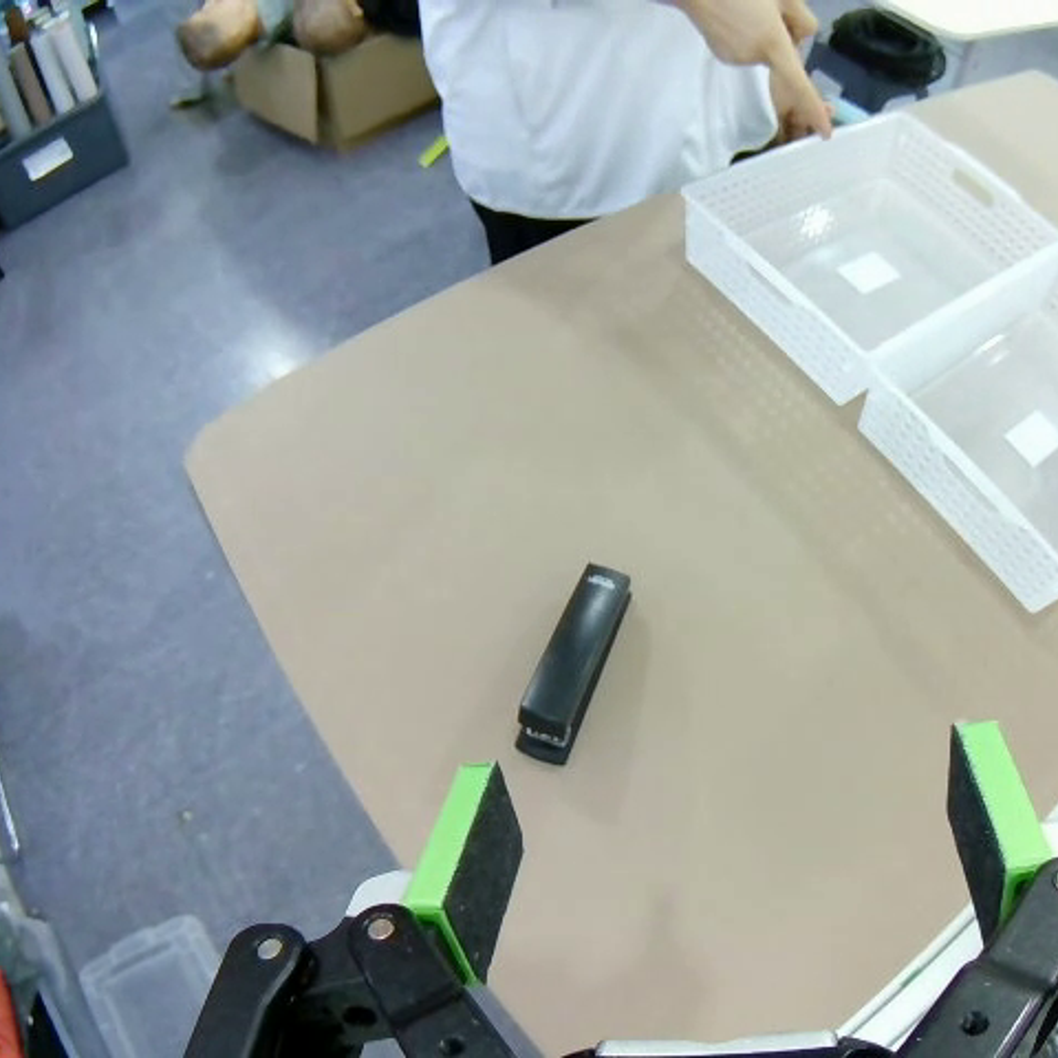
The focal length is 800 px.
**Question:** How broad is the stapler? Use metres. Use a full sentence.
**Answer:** Measured across, the stapler comes to 0.034 meters.

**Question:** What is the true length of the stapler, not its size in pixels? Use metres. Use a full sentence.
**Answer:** The physical length of the stapler comes to roughly 0.119 meters.

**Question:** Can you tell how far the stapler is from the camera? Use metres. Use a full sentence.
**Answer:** The camera sees the stapler at a depth of 0.445 meters.

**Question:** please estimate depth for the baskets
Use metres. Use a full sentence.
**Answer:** Relative to the camera, the baskets sit at a depth of 0.584 meters.

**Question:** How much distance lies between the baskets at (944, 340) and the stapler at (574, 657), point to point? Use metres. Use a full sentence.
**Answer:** In the real scene, the baskets and the stapler are separated by 0.378 meters, point to point.

